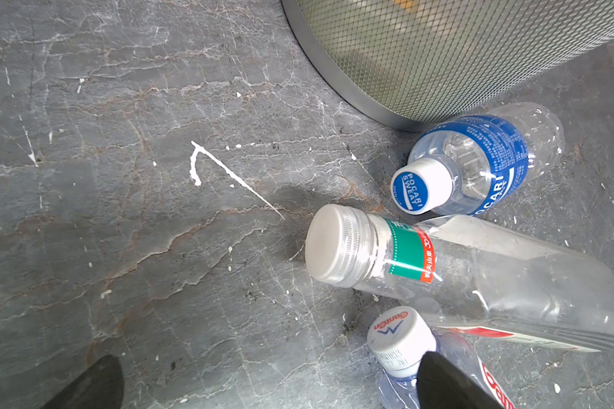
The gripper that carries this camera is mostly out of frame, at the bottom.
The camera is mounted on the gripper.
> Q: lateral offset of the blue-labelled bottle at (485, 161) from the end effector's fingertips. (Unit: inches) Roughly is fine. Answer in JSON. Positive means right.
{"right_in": 5}
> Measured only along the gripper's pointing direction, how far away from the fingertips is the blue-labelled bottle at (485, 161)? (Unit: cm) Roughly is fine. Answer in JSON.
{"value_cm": 12}
